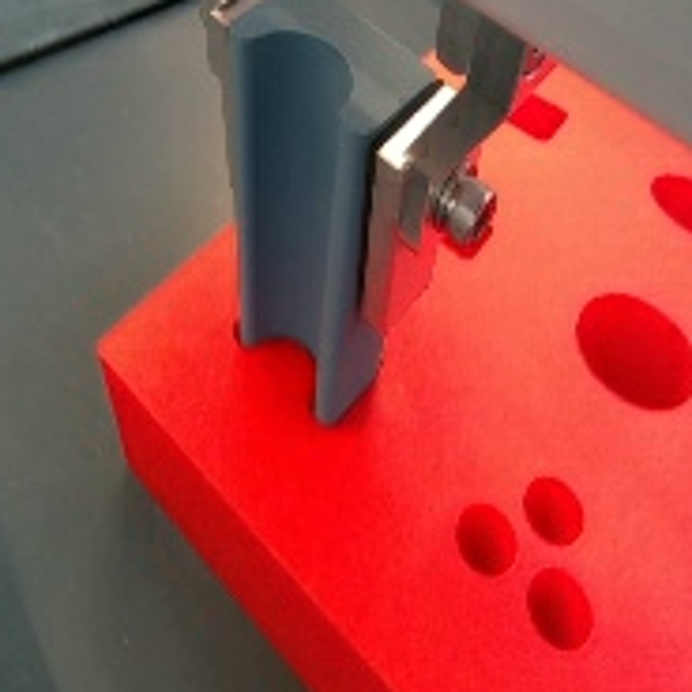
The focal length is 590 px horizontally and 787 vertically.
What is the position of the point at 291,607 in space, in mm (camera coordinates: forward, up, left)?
(157, -52, 15)

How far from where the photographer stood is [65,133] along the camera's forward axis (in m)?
0.302

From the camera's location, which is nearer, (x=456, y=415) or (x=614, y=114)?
(x=456, y=415)

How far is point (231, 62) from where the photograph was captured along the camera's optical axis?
12.5cm

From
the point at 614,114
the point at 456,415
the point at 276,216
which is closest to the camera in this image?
the point at 276,216

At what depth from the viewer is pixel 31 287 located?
0.814ft

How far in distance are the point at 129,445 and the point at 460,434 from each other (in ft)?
0.359

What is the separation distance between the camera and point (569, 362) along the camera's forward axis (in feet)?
0.612

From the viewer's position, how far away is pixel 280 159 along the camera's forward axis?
13.9cm

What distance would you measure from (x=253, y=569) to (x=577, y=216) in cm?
15.0

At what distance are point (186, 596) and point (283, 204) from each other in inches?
4.14

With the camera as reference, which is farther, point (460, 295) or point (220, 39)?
point (460, 295)

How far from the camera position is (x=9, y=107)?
31.0cm

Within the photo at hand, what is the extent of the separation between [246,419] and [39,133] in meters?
0.217

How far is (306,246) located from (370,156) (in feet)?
0.136

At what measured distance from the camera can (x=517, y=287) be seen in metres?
0.201

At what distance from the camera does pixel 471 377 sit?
7.10 inches

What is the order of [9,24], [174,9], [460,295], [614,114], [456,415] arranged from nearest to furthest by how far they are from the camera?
[456,415], [460,295], [614,114], [9,24], [174,9]

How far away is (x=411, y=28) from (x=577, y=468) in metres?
0.281

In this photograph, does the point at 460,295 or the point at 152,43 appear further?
the point at 152,43

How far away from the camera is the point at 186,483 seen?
6.72 inches

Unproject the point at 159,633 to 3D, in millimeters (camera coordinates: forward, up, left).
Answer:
(183, -69, 59)

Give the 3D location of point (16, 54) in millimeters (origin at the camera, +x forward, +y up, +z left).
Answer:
(325, 128, 192)
